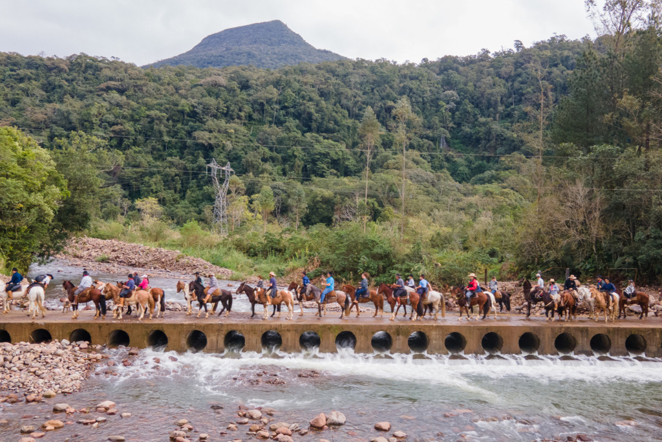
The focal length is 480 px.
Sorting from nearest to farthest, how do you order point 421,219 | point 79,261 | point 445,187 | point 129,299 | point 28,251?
point 129,299
point 28,251
point 79,261
point 421,219
point 445,187

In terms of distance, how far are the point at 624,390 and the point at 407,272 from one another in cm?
1590

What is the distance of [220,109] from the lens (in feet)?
250

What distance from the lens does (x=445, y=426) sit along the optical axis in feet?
38.4

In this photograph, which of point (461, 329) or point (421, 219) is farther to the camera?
point (421, 219)

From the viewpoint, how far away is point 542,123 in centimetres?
3241

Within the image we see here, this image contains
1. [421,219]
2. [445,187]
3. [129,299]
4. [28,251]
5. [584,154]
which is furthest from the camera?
[445,187]

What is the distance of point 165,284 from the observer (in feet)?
90.0

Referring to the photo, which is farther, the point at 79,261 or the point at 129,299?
the point at 79,261

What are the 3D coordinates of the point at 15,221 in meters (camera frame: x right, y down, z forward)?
(-14.48, 0.00, 22.19)

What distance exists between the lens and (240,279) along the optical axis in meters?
30.9

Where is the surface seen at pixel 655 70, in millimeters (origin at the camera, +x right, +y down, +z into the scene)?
(17723, -8234, 26391)

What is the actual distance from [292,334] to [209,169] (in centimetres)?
5109

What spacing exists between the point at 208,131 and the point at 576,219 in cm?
5521

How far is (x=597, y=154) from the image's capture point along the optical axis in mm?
26266

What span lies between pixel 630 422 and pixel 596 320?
7.10 m

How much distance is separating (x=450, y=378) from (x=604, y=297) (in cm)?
750

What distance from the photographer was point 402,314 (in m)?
19.6

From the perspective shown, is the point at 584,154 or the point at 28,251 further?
the point at 584,154

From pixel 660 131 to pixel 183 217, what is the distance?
161ft

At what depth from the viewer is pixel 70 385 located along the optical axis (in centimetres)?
1304

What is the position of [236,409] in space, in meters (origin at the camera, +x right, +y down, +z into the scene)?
(-2.41, 4.81, 12.34)

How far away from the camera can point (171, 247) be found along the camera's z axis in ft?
131
